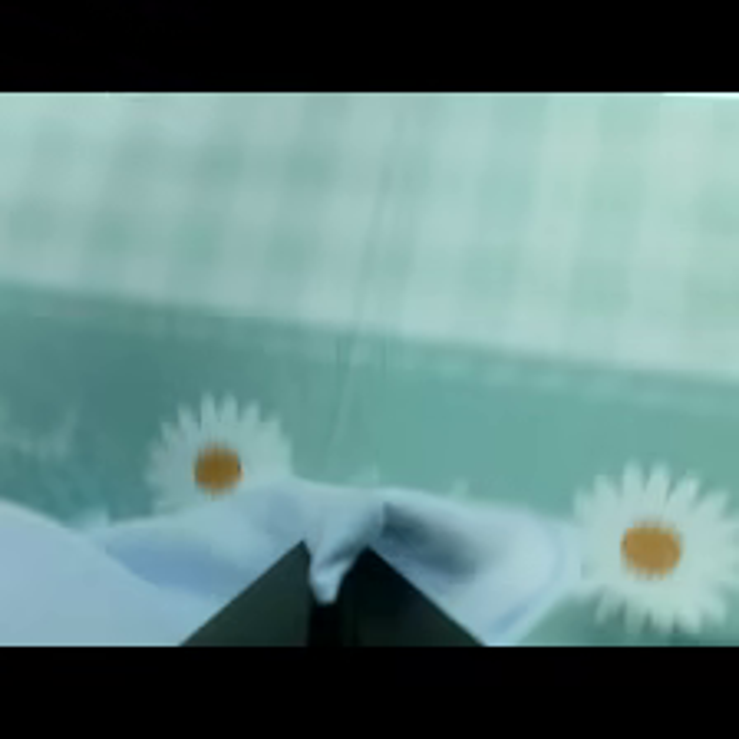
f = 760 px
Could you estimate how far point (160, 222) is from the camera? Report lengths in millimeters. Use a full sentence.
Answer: In camera coordinates, point (160, 222) has a depth of 623 mm.
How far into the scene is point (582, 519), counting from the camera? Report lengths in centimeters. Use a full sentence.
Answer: From the viewpoint of this photo, point (582, 519) is 53.2 cm away.
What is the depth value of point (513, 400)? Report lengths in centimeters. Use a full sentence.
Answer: The camera is separated from point (513, 400) by 55.6 cm.
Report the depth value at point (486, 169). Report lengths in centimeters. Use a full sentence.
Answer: Looking through the camera, point (486, 169) is about 58.7 cm away.
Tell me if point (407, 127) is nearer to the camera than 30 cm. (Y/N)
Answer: N.
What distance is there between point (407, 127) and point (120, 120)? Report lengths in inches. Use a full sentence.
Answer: The real-world distance between point (407, 127) and point (120, 120) is approximately 9.6 in.
